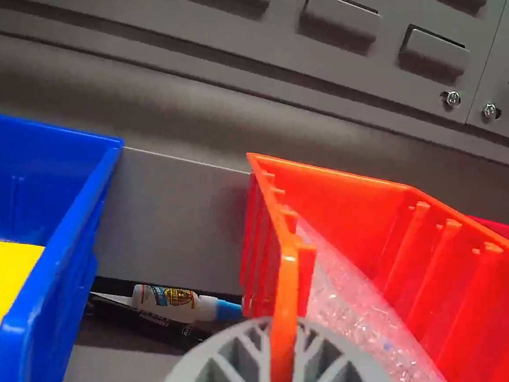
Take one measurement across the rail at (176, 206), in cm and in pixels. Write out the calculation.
Physical span ≈ 8.0 cm
Endpoints: (165, 284), (183, 158)
Span in the image = √((183 - 165)² + (284 - 158)²) = 127 px
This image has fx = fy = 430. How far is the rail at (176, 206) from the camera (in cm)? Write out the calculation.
Distance from the camera = focal length × physical span / span in the image = 430 × 8.0 / 127 = 27.1 cm
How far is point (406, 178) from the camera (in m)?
0.450
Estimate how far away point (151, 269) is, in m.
0.260
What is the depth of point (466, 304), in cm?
17.6
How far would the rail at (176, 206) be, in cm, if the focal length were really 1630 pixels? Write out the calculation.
Distance from the camera = focal length × physical span / span in the image = 1630 × 8.0 / 127 = 102.7 cm
